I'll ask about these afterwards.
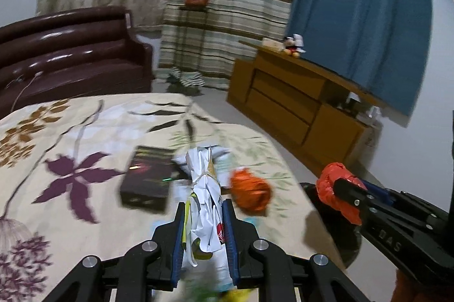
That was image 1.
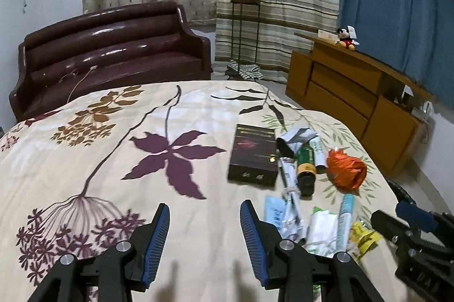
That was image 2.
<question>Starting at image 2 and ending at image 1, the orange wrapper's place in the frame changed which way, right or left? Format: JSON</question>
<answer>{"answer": "left"}</answer>
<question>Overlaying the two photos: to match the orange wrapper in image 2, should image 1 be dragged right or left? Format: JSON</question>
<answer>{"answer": "right"}</answer>
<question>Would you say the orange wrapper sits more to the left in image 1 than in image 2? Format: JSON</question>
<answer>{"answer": "yes"}</answer>
